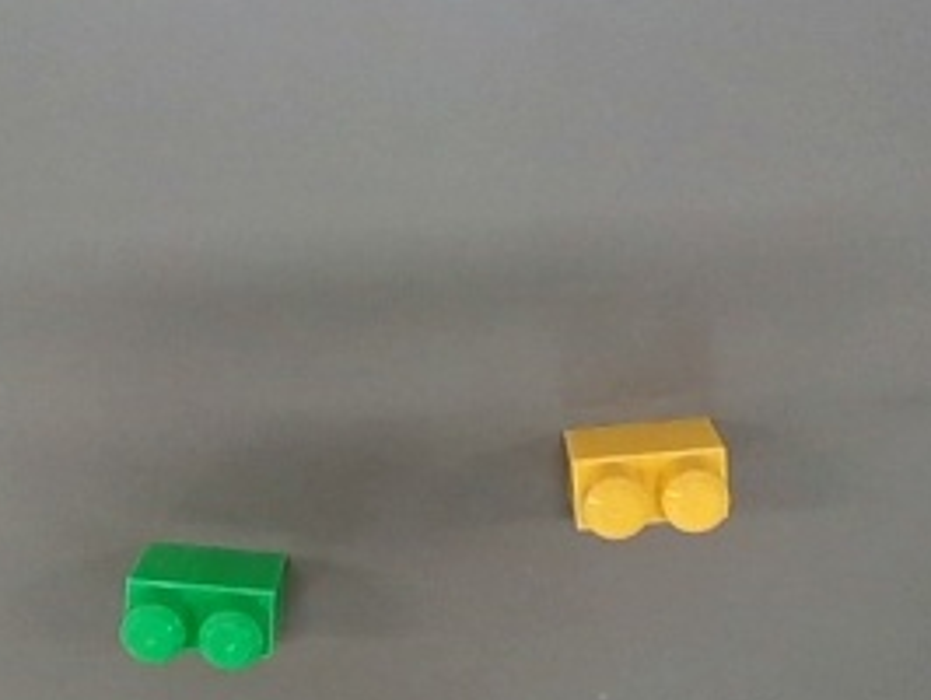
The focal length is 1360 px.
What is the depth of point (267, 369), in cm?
58.0
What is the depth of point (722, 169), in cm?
55.9
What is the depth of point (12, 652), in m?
0.608
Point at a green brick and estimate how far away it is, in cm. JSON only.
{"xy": [204, 610], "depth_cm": 55.8}
